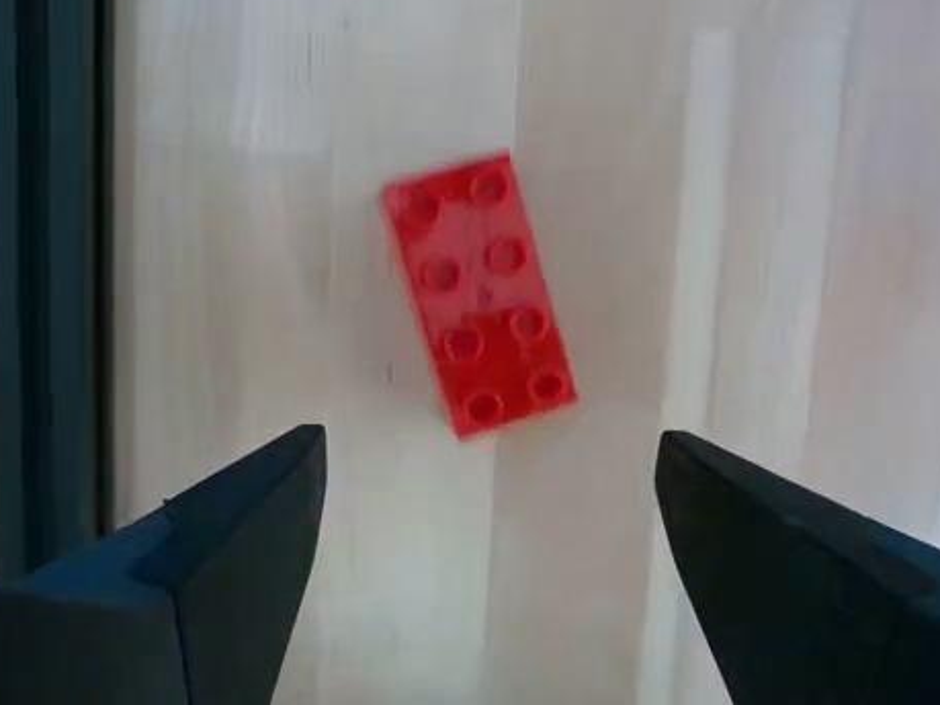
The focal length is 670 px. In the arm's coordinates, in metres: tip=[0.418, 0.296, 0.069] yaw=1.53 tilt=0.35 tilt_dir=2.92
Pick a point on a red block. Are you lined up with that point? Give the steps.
Red block: pixel (457, 220)
Where the gripper would land: (462, 419)
Gap right in the image ≈ -0.001 m
Gap up in the image ≈ 0.047 m
Image right, in the arm's axes = (cos(yaw), sin(yaw)) = (cos(1.53), sin(1.53)) = (0.041, 0.999)
Image up, in the arm's axes = (-sin(yaw), cos(yaw)) = (-0.999, 0.041)
Move = gap right * image right + gap up * image up = -0.001 * (0.041, 0.999) + 0.047 * (-0.999, 0.041) = (-0.047, 0.001) m
Goal = tip + move = (0.418, 0.296) + (-0.047, 0.001) = (0.371, 0.297) m
Distance to move = sqrt((-0.047)^2 + 0.001^2) = 0.047 m
Lined up (within 0.02 m)? 0.047 >= 0.02, so no
